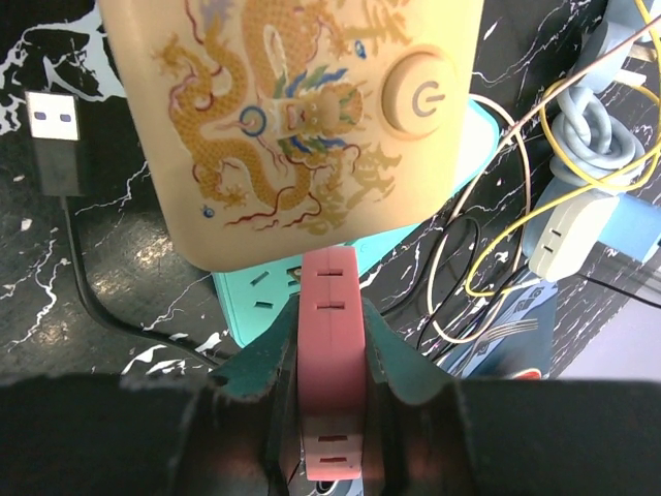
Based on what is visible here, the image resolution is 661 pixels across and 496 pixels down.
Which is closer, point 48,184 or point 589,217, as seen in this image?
point 48,184

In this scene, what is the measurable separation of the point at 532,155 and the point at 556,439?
28.9 centimetres

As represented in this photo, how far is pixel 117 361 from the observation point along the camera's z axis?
0.555ft

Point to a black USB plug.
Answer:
[52, 126]

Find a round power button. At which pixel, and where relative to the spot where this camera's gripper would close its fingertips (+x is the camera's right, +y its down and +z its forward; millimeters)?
(414, 93), offset (15, -47, -80)

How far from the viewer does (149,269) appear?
6.19 inches

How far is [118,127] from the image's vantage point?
12.7 centimetres

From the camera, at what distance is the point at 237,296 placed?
0.16 meters

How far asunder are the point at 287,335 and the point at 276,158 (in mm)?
49

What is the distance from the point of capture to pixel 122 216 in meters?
0.14

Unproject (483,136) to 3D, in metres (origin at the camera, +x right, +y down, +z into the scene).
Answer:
(0.059, -0.045, 0.158)

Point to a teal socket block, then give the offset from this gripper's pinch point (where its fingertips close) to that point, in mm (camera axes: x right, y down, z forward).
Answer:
[253,295], offset (-32, -2, 18)

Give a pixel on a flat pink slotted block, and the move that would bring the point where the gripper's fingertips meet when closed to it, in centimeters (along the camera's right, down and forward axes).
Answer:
(331, 299), offset (0.1, -0.6, -3.5)

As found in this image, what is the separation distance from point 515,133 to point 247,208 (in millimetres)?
227

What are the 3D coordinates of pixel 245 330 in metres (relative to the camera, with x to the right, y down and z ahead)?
(-0.039, 0.034, 0.178)

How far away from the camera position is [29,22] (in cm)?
10.4

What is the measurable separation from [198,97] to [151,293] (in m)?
0.12

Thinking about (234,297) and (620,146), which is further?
(620,146)

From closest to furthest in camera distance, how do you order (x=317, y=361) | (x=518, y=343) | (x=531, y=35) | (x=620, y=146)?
1. (x=317, y=361)
2. (x=531, y=35)
3. (x=620, y=146)
4. (x=518, y=343)

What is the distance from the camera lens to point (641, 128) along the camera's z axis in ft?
1.21

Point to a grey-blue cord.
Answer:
(593, 148)

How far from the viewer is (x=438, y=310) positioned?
12.19 inches
